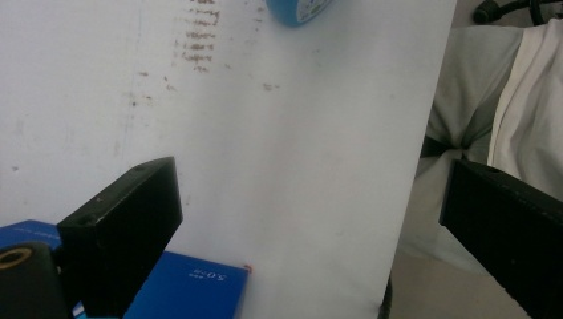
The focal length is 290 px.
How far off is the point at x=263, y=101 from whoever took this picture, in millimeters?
288 millimeters, roughly.

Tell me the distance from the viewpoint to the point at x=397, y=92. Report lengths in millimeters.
Its depth is about 283 millimeters.

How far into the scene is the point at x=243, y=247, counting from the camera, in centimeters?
About 30.0 centimeters from the camera.

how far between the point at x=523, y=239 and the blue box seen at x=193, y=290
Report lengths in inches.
approx 9.6 inches

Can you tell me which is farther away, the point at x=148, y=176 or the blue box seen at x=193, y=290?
Looks like the blue box seen at x=193, y=290.

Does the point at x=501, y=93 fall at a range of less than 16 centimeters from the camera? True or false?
false

